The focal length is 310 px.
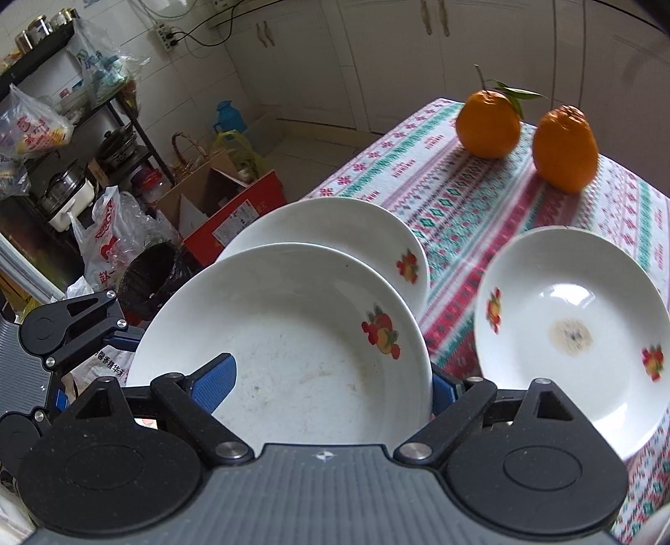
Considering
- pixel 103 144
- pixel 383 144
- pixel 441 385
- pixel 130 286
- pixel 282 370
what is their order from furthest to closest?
1. pixel 103 144
2. pixel 130 286
3. pixel 383 144
4. pixel 282 370
5. pixel 441 385

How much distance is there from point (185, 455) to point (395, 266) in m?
0.213

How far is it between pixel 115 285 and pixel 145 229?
0.797ft

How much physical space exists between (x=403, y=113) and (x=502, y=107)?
942mm

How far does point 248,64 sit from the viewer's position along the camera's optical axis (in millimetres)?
1324

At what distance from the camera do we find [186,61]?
119.3 centimetres

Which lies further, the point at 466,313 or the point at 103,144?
the point at 103,144

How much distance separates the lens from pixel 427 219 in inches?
10.90

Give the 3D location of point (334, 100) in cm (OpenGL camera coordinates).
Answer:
(4.5, 83.9, -122.0)

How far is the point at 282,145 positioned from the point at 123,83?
38.13 inches

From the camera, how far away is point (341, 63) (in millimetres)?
1015

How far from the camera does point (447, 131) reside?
35.3cm

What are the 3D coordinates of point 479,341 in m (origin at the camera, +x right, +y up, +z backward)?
(0.094, -0.032, -0.170)

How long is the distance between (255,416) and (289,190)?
1.298 m

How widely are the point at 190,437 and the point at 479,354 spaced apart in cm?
16.0

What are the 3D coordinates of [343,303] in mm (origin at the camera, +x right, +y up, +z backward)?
(9, -8, -158)

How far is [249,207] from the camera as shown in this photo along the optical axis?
79.3 centimetres

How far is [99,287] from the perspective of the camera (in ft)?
3.270

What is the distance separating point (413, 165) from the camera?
328mm

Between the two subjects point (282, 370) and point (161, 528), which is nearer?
point (161, 528)

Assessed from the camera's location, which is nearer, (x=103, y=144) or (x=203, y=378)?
(x=203, y=378)

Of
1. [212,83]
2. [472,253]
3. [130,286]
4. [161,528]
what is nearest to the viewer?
[161,528]

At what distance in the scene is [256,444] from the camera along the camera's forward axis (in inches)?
5.57
